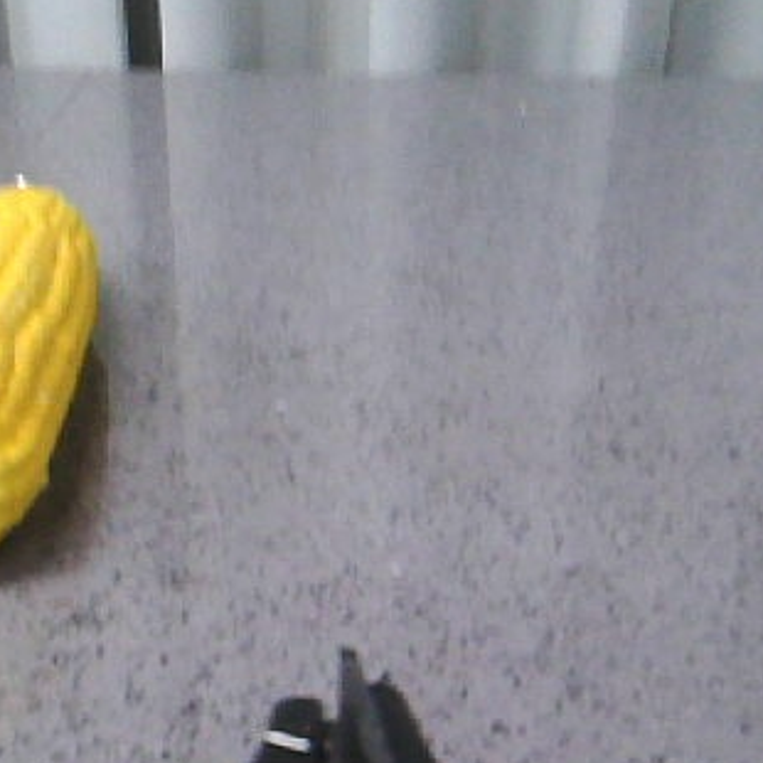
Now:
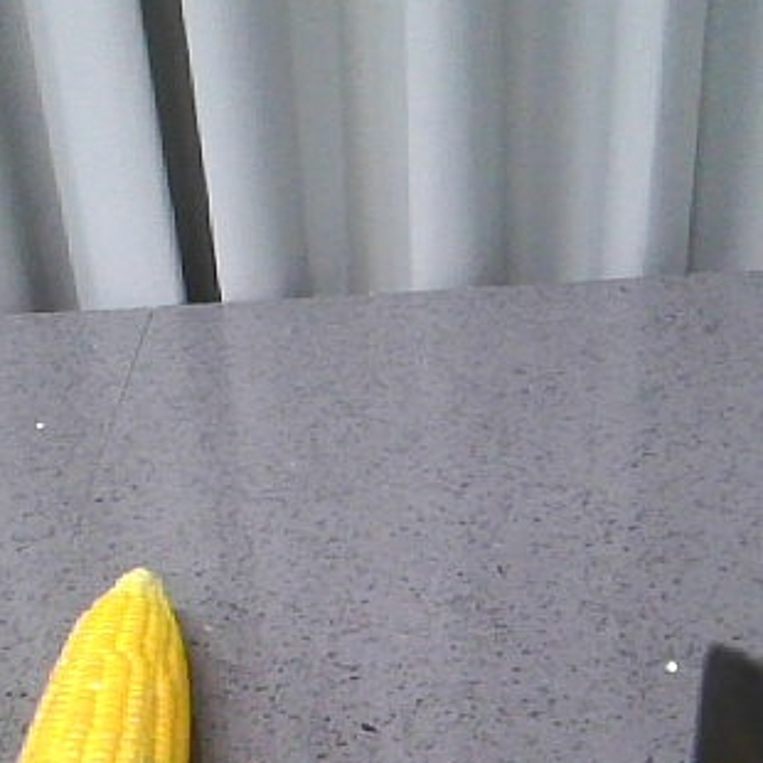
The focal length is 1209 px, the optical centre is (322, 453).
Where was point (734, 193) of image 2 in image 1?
[711, 2]
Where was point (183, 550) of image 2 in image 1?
[104, 228]
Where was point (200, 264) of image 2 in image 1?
[147, 41]
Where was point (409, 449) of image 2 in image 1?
[359, 173]
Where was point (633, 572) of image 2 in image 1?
[593, 262]
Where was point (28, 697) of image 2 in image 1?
out of view
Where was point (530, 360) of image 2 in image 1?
[492, 124]
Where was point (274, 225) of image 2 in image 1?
out of view
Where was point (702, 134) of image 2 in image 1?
out of view
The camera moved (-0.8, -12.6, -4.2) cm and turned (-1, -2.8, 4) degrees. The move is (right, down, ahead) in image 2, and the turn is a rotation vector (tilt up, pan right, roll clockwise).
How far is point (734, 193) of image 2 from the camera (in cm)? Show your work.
Match in image 1: (711, 2)
Lens distortion: small
Corrected for the turn = (711, 2) rotated by (1, 2.8, -4) degrees = (746, -59)
Shift in y = -59 - 193 = -252 px
Pixels from centre = -59 - 453 = -512 px
Depth = (focal length · move down - pixels from centre · move ahead) / shift = (1209 · (-12.6) - (-512) · (-4.2)) / (-252) = (-15233.4 - 2150.4) / (-252) = -17383.8 / (-252) = 69.0 cm
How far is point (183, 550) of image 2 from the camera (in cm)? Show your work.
Match in image 1: (104, 228)
Lens distortion: small
Corrected for the turn = (104, 228) rotated by (1, 2.8, -4) degrees = (148, 222)
Shift in y = 222 - 550 = -328 px
Pixels from centre = 222 - 453 = -231 px
Depth = (focal length · move down - pixels from centre · move ahead) / shift = (1209 · (-12.6) - (-231) · (-4.2)) / (-328) = (-15233.4 - 970.2) / (-328) = -16203.6 / (-328) = 49.4 cm
